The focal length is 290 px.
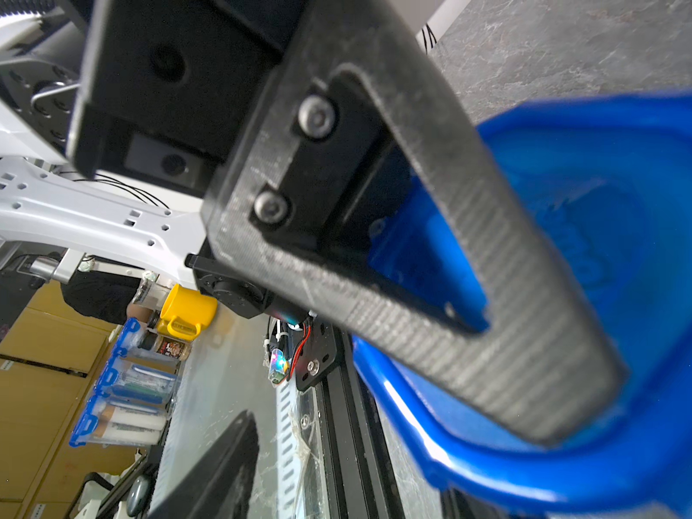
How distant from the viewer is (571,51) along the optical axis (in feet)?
0.836

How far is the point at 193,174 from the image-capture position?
0.246 feet

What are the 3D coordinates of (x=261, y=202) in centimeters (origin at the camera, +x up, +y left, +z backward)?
(1.2, 1.8, -6.3)

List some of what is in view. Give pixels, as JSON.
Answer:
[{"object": "lid", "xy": [681, 270]}]

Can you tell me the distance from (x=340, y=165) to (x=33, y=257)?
828mm

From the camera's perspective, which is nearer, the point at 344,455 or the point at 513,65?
the point at 344,455

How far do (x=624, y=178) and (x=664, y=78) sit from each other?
23.6 centimetres

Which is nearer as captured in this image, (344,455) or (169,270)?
(344,455)

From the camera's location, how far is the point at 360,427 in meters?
0.250

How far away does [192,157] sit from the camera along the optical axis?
71 mm

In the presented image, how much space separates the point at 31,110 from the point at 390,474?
293mm

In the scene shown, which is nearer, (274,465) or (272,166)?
(272,166)

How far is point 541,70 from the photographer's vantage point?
27.1cm

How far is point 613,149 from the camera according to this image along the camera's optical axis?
0.175 ft

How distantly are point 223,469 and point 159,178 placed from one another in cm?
6.8

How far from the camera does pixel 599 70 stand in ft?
0.746

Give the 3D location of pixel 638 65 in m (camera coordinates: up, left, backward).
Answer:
(0.130, -0.210, -0.207)

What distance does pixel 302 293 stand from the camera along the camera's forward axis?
6.0cm
